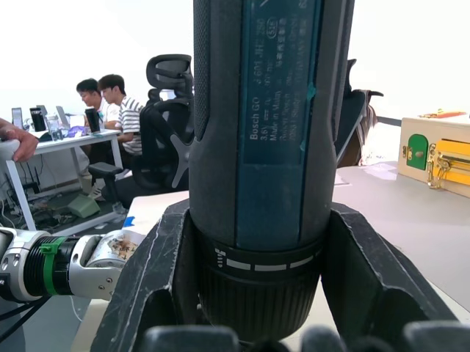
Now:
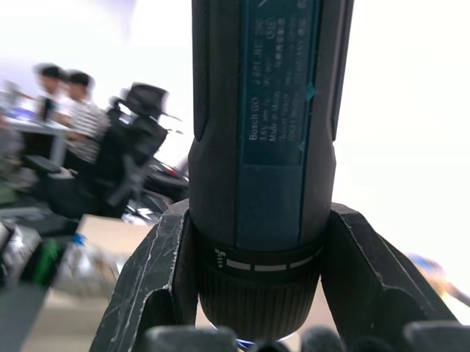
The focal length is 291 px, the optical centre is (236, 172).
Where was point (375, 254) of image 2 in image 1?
on the gripper
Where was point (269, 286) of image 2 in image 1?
on the gripper
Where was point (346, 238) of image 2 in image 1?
on the gripper
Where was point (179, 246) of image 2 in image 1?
on the gripper
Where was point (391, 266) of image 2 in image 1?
on the gripper
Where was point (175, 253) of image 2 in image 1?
on the gripper
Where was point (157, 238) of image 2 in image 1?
on the gripper
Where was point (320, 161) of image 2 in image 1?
on the gripper
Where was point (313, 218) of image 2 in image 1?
on the gripper
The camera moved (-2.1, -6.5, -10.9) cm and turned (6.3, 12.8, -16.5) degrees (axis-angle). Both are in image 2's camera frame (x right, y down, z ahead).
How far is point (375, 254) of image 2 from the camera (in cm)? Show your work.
In image 1: it moves with the camera, so can't triangulate
Depth by eye ~ 6.2 cm
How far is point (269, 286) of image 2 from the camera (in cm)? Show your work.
In image 1: it moves with the camera, so can't triangulate
Depth by eye ~ 7.3 cm
